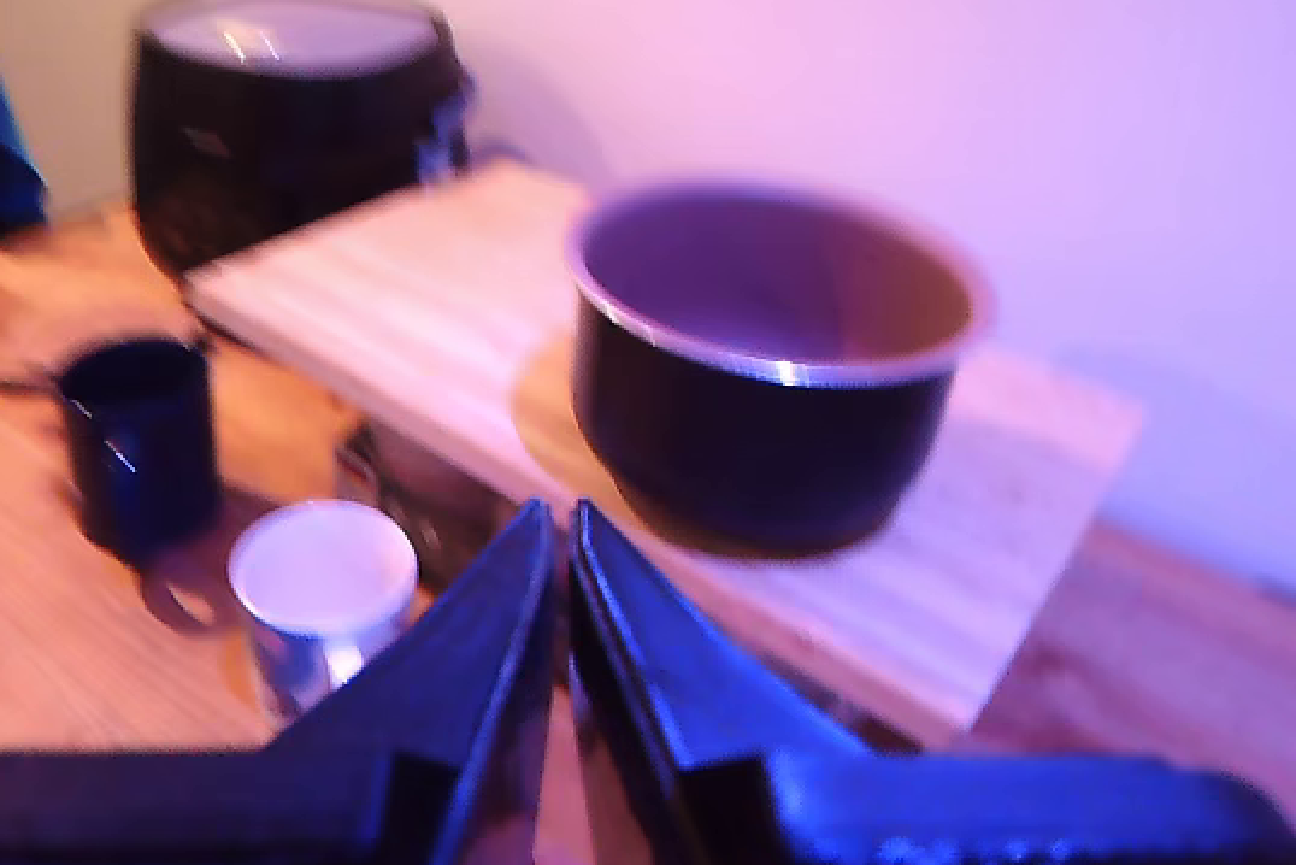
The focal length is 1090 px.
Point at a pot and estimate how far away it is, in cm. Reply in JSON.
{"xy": [774, 333], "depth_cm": 55.9}
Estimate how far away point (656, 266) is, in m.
0.538
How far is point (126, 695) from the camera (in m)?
0.543
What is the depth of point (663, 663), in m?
0.091
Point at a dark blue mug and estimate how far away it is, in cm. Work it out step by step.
Position in the image: (152, 480)
Edges: (125, 340), (164, 549)
Size in pixels = sqrt((164 - 125)^2 + (549 - 340)^2) = 213 px
Real size: about 12.3 cm
Distance from the camera = focal length * real size / size in pixels = 1090 * 12.3 / 213 = 62.9 cm
